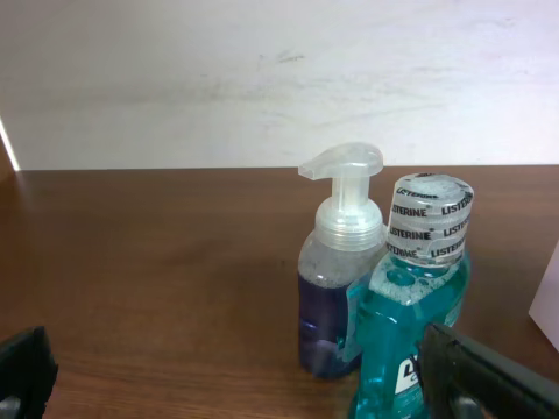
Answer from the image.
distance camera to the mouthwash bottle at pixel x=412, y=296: 6.4 in
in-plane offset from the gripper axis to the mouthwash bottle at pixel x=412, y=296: Right by 3.0 in, down by 1.3 in
